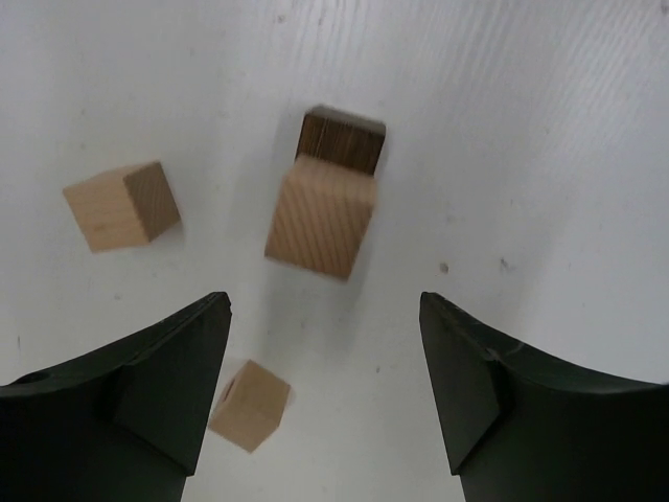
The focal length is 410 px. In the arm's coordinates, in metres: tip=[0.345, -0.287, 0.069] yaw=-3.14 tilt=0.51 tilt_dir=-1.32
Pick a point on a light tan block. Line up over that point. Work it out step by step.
Light tan block: at (326, 203)
Spot straight below the gripper: (339, 250)
Error right in the image: about 0.005 m, after correcting for the viewing angle (in raw pixels, the point is left of the landing spot)
Error up in the image: about 0.040 m
Image right, in the arm's axes = (cos(yaw), sin(yaw)) = (cos(-3.14), sin(-3.14)) = (-1.000, -0.002)
Image up, in the arm's axes = (-sin(yaw), cos(yaw)) = (0.002, -1.000)
Move = error right * image right + error up * image up = 0.005 * (-1.000, -0.002) + 0.040 * (0.002, -1.000) = (-0.005, -0.040) m
New position = tip + move = (0.345, -0.287) + (-0.005, -0.040) = (0.340, -0.327) m
Distance to move = sqrt((-0.005)^2 + (-0.040)^2) = 0.040 m
Lined up before moving (within 0.02 m)? 0.040 >= 0.02, so no
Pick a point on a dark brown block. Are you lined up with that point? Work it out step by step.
Dark brown block: at (347, 140)
Spot straight below the gripper: (339, 250)
Error right in the image: about 0.007 m
Error up in the image: about 0.055 m
Image right, in the arm's axes = (cos(yaw), sin(yaw)) = (cos(-3.14), sin(-3.14)) = (-1.000, -0.002)
Image up, in the arm's axes = (-sin(yaw), cos(yaw)) = (0.002, -1.000)
Move = error right * image right + error up * image up = 0.007 * (-1.000, -0.002) + 0.055 * (0.002, -1.000) = (-0.007, -0.055) m
New position = tip + move = (0.345, -0.287) + (-0.007, -0.055) = (0.338, -0.342) m
Distance to move = sqrt((-0.007)^2 + (-0.055)^2) = 0.055 m
Lined up (within 0.02 m)? 0.055 >= 0.02, so no
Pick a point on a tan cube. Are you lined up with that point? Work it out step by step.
Tan cube: at (123, 206)
Spot straight below the gripper: (339, 250)
Error right in the image: about -0.084 m
Error up in the image: about 0.029 m
Image right, in the arm's axes = (cos(yaw), sin(yaw)) = (cos(-3.14), sin(-3.14)) = (-1.000, -0.002)
Image up, in the arm's axes = (-sin(yaw), cos(yaw)) = (0.002, -1.000)
Move = error right * image right + error up * image up = -0.084 * (-1.000, -0.002) + 0.029 * (0.002, -1.000) = (0.084, -0.029) m
New position = tip + move = (0.345, -0.287) + (0.084, -0.029) = (0.429, -0.316) m
Distance to move = sqrt(0.084^2 + (-0.029)^2) = 0.089 m
Lined up (within 0.02 m)? 0.089 >= 0.02, so no
